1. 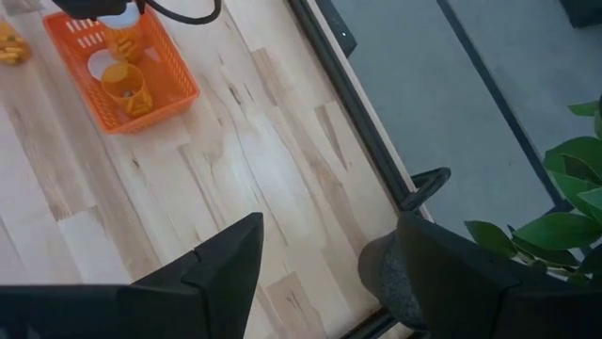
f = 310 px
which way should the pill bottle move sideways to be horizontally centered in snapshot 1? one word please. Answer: Right
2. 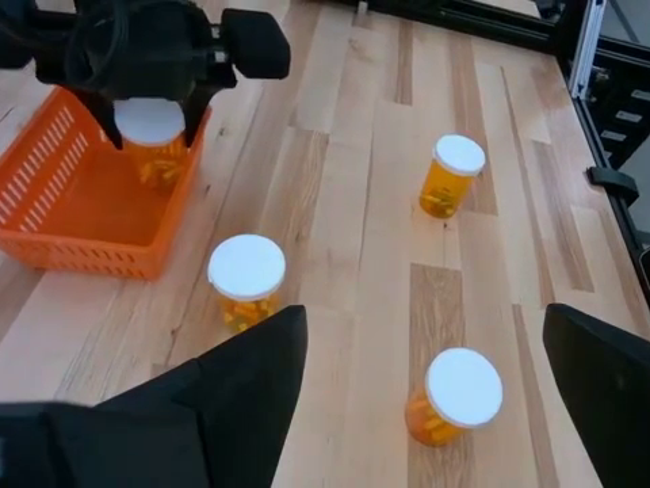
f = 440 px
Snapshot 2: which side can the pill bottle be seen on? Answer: Right
